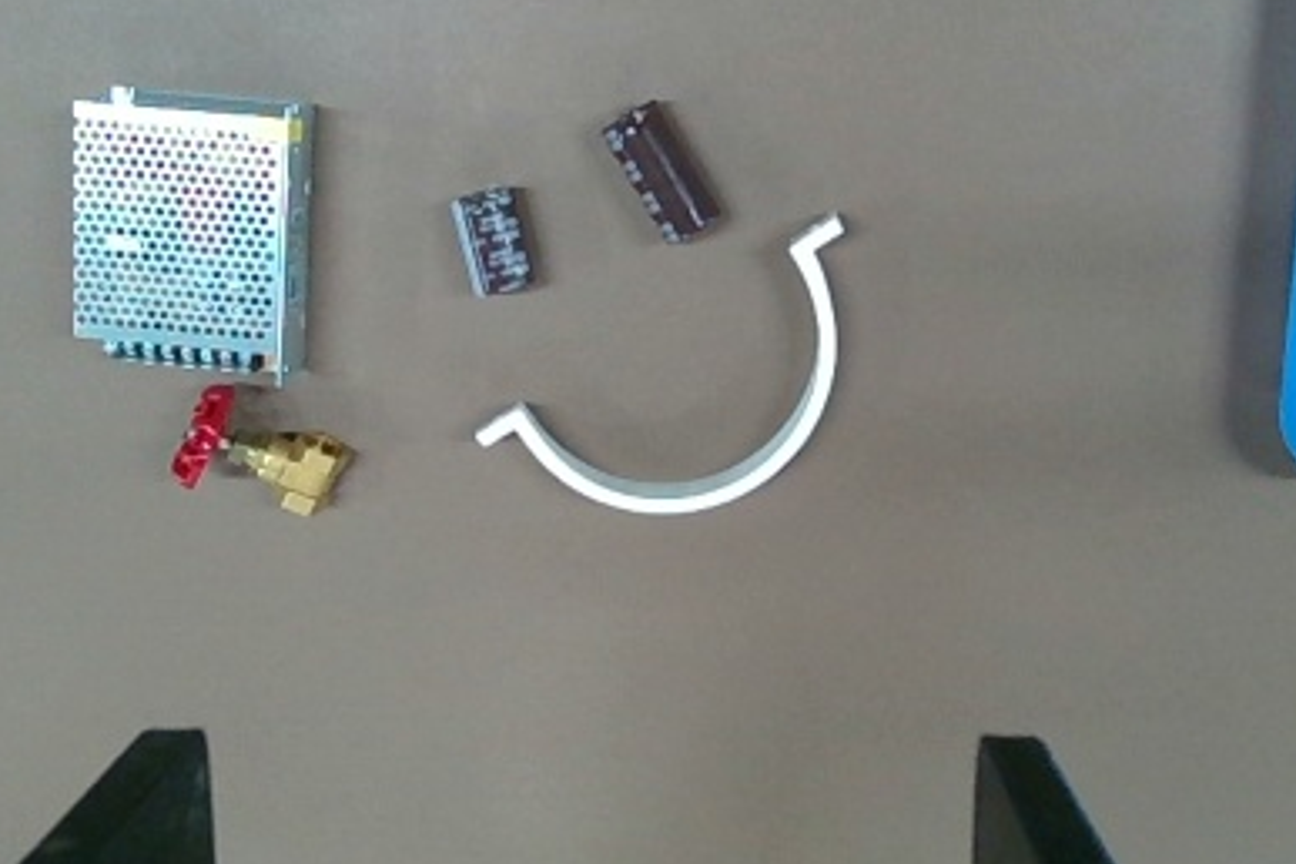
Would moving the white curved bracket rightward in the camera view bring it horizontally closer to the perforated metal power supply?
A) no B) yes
A
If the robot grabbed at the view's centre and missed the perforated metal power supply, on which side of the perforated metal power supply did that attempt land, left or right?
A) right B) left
A
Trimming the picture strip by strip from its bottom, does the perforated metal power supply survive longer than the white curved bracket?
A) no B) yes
B
